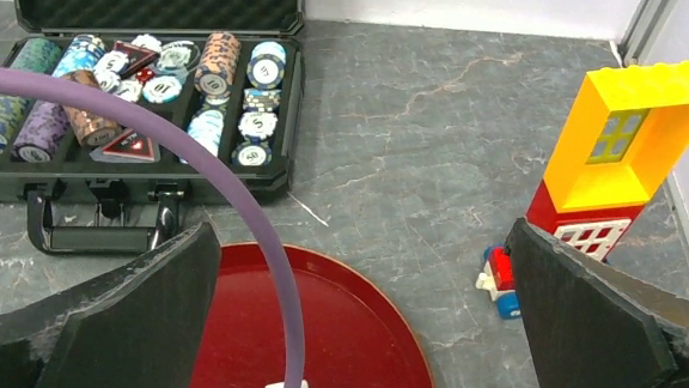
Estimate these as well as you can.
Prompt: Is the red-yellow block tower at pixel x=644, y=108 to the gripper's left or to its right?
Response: right

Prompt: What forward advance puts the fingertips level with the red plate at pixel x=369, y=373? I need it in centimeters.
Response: Looks like 5.9 cm.

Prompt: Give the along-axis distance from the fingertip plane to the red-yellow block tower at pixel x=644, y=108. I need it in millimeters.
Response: 120 mm in the pointing direction.

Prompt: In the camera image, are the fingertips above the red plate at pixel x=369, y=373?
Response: Yes.

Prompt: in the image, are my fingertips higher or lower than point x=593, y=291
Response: The fingertips are higher in the image.

